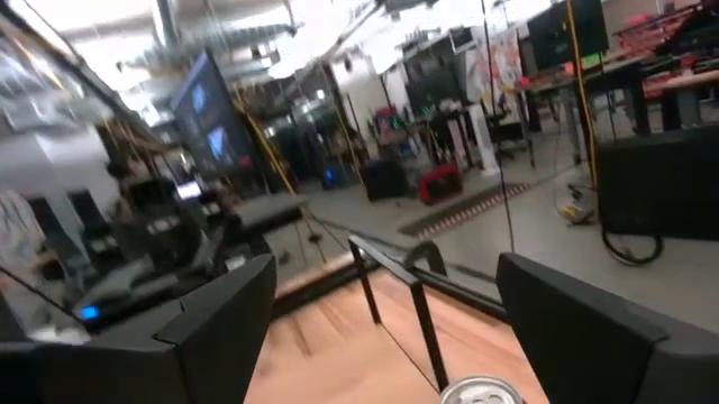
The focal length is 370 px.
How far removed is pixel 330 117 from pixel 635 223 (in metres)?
4.00

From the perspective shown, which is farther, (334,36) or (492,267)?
(334,36)

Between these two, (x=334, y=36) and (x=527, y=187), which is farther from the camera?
(x=334, y=36)

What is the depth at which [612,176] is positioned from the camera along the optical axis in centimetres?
209.0

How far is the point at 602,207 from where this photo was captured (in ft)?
7.18

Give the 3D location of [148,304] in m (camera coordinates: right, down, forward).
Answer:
(-0.600, 0.290, 1.041)

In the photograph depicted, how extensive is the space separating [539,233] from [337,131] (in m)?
3.38

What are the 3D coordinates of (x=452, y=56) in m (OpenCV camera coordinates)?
(1.211, -1.882, 4.622)

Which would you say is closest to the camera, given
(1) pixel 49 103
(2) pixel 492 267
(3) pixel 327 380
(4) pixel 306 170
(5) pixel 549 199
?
(3) pixel 327 380

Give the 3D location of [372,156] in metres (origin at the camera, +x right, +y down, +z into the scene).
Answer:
(0.219, -0.686, 5.252)

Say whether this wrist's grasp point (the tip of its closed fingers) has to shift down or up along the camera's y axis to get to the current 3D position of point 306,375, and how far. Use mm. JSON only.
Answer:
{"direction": "down", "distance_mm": 197}

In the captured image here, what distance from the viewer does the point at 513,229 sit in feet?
9.44

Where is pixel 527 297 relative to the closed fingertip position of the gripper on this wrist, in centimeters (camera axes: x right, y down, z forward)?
(3.2, 0.5, -1.8)

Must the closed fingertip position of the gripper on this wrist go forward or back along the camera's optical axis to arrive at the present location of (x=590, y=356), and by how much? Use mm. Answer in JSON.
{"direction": "back", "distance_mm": 38}

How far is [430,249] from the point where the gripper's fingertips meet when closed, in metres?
0.67

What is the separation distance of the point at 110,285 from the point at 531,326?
52.16 inches

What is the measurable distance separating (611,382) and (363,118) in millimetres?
5281

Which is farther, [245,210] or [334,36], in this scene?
[334,36]

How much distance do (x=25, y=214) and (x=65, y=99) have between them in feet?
3.91

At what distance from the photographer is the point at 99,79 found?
375.2 cm

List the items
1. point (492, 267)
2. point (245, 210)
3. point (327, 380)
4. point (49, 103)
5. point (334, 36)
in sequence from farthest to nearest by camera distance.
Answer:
1. point (334, 36)
2. point (49, 103)
3. point (492, 267)
4. point (245, 210)
5. point (327, 380)

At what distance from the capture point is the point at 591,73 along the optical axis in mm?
2478

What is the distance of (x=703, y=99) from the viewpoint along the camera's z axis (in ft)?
6.62

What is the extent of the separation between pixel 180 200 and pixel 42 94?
13.635 feet

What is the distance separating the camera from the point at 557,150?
14.734ft

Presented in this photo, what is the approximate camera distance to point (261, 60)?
490.4 centimetres

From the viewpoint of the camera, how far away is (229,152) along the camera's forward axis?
1177mm
